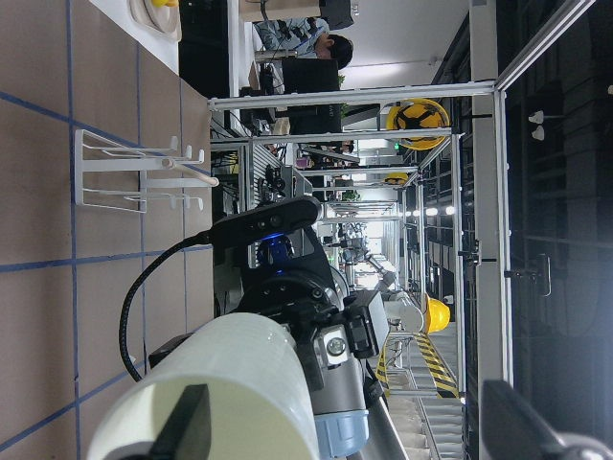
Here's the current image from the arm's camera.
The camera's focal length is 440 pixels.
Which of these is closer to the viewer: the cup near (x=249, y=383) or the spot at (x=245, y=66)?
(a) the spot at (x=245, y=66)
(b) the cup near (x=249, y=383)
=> (b)
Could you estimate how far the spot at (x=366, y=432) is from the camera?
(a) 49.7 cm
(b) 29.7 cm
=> (b)
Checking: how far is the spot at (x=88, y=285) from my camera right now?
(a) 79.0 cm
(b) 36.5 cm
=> (a)
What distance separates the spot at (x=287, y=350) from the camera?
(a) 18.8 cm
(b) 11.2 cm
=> (a)
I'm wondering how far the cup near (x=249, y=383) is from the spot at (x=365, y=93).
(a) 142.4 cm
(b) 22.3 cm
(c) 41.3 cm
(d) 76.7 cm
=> (a)
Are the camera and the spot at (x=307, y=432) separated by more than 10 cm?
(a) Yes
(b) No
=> (a)
